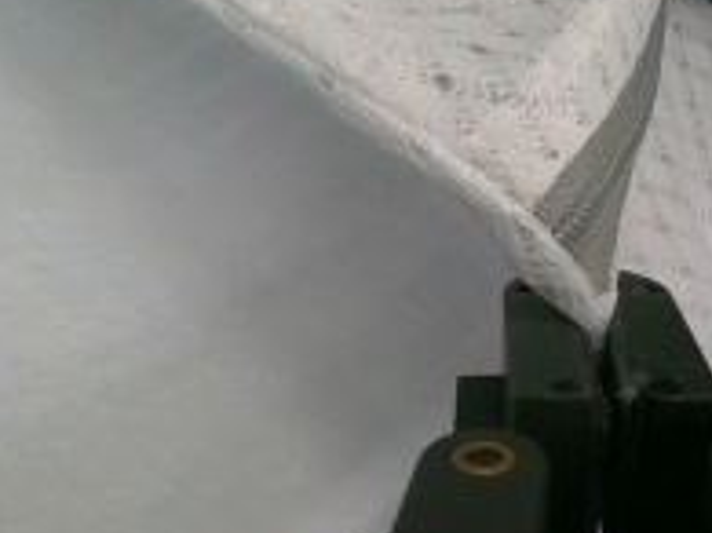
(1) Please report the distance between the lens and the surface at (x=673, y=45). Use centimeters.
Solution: 15.0 cm.
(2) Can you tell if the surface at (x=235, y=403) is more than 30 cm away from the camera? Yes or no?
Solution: No.
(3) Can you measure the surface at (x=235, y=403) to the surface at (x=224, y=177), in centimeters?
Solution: 3.3 cm.
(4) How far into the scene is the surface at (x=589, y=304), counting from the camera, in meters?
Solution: 0.087 m.
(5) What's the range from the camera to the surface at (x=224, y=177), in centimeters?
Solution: 12.2 cm.
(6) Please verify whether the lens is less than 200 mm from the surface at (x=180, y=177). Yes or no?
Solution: Yes.
